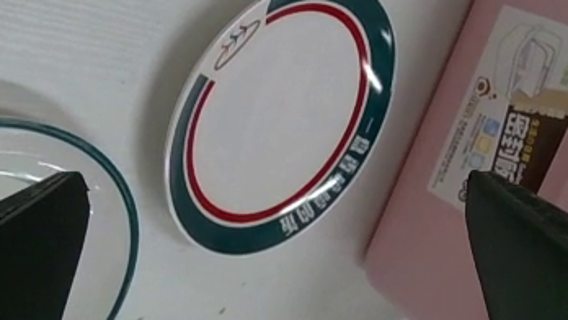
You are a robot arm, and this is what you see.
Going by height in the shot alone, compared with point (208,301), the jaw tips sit higher.
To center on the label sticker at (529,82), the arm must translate right.
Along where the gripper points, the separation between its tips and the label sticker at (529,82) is 213 mm.
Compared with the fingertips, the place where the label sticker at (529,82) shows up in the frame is higher.
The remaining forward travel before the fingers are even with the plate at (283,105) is 162 mm.
